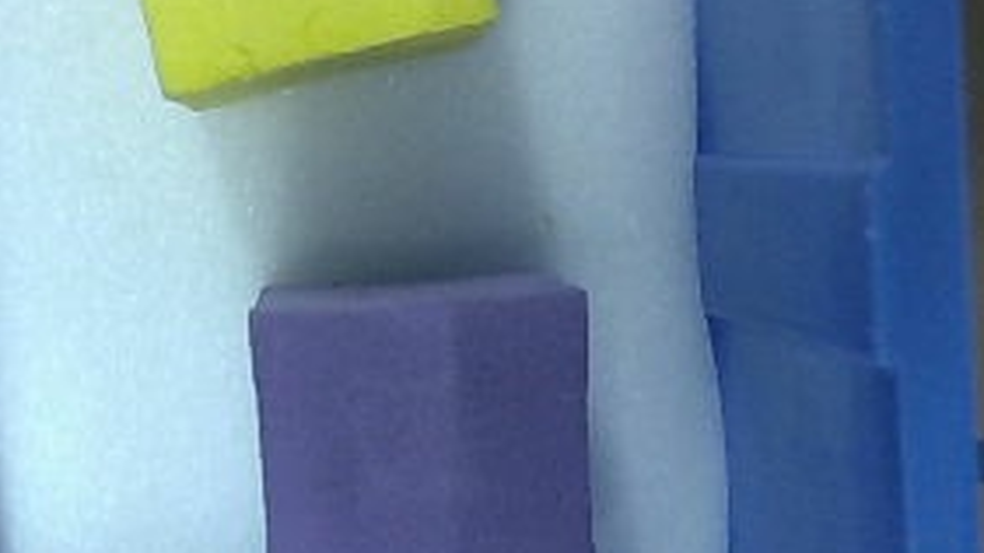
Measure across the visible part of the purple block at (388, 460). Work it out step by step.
True size: about 5.3 cm
Opposite edges: (264, 467), (589, 449)
Size in pixels = sqrt((589 - 264)^2 + (467 - 449)^2) = 325 px
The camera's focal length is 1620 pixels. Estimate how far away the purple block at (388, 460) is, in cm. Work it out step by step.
Distance from the camera = focal length * true size / size in pixels = 1620 * 5.3 / 325 = 26.4 cm
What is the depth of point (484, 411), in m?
0.263
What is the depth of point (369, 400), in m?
0.262
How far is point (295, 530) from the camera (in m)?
0.268
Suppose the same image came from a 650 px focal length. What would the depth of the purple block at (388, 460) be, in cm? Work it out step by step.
Distance from the camera = focal length * true size / size in pixels = 650 * 5.3 / 325 = 10.6 cm
